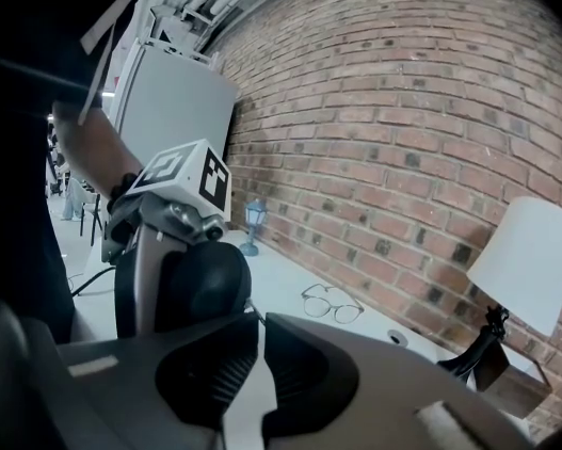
Does point x=206, y=122 or point x=154, y=183 sit farther from the camera?
That would be point x=206, y=122.

Work out how far point x=326, y=105 is from the camera's viewpoint. (Unit: cm) Roughly is fine.
I'd say 48 cm.

Looking at this photo, is point x=263, y=87 or point x=341, y=264 farther from where the picture was taken?
The farther one is point x=263, y=87.

dist point x=326, y=105 to point x=131, y=253? (Unit: cm) Roughly is fine.
I'd say 65 cm.

Depth to point x=381, y=295, please. (Unit: cm) Roughly is fine.
Depth: 39 cm.

So how far away from us is point x=131, y=253 in this picture? (Unit: cm) Roughly is fine.
About 8 cm.

